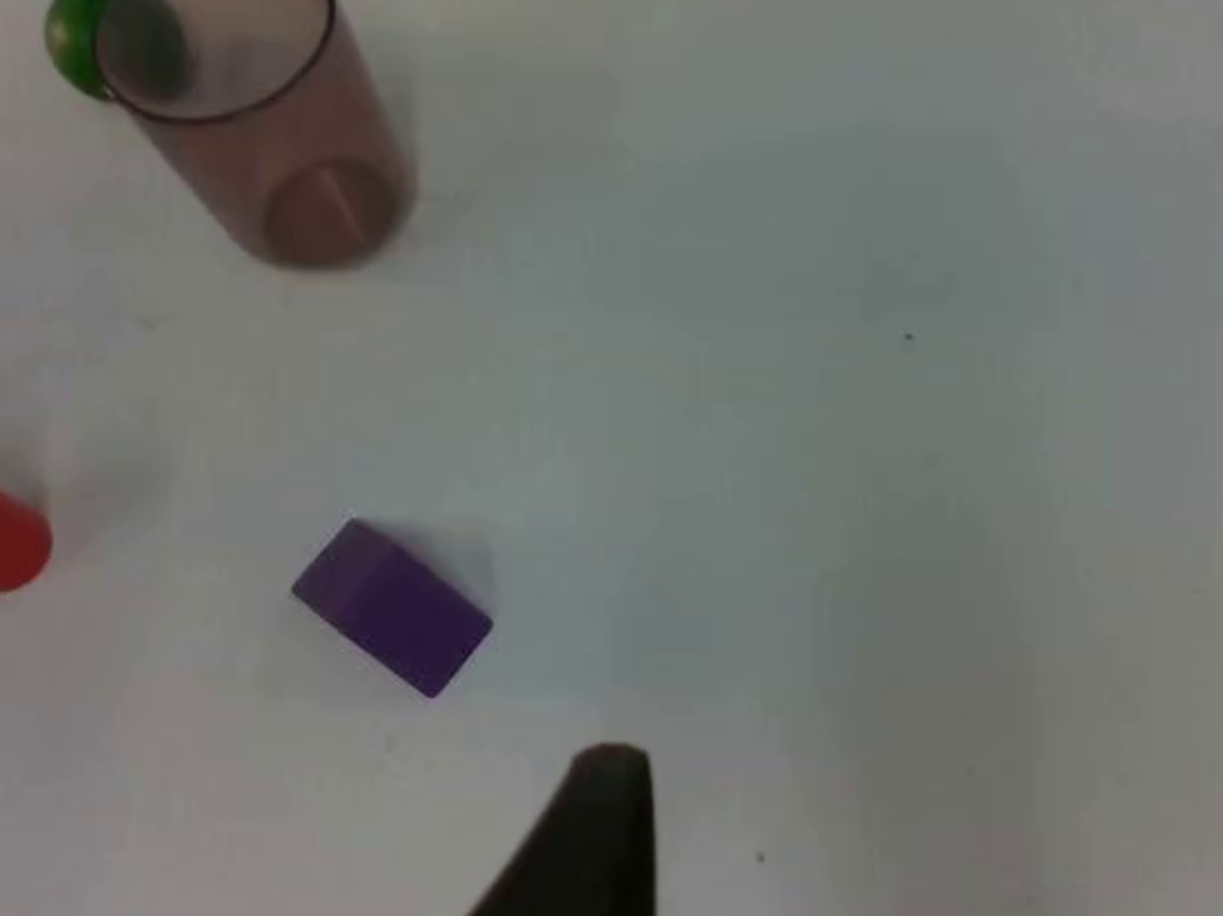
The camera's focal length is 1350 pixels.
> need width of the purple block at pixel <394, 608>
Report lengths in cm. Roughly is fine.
Probably around 3 cm.
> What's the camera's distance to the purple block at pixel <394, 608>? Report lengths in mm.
Approximately 384 mm.
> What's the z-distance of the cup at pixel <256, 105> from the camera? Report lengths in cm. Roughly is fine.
The cup at pixel <256, 105> sits about 36 cm away.
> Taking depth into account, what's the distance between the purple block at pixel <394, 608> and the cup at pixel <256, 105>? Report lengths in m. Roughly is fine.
approx 0.14 m
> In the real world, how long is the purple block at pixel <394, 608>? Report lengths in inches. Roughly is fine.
2 in or so.
